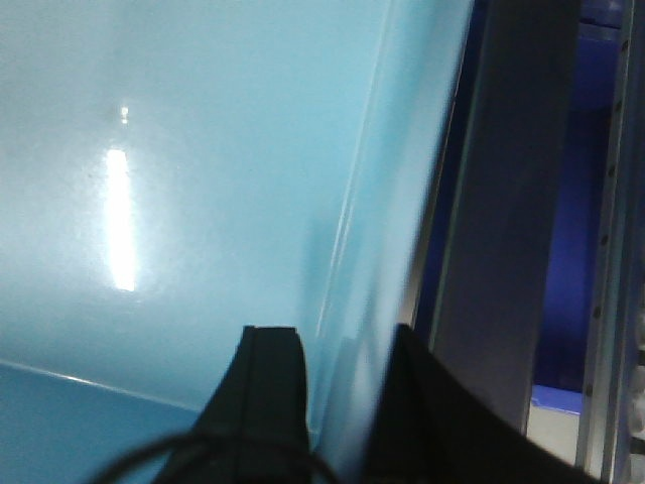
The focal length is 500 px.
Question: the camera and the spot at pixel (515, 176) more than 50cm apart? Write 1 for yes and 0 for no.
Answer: 0

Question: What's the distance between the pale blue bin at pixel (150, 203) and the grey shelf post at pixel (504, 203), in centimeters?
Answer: 15.1cm

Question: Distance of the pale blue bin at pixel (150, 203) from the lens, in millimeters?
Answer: 209mm

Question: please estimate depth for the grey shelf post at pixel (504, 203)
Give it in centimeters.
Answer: 22.0cm

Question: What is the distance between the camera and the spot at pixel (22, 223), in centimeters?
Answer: 20.9cm

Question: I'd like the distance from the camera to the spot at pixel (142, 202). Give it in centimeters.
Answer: 20.9cm

